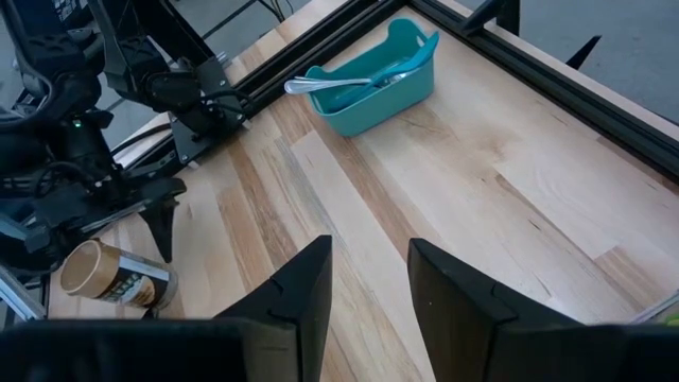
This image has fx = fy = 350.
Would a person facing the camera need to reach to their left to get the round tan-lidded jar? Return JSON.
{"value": "no"}
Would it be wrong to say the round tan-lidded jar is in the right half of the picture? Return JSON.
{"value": "yes"}
